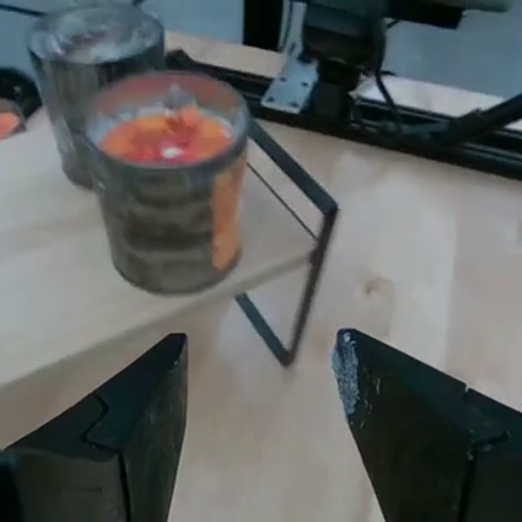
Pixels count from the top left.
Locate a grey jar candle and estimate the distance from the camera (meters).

x=93, y=65, 0.24m

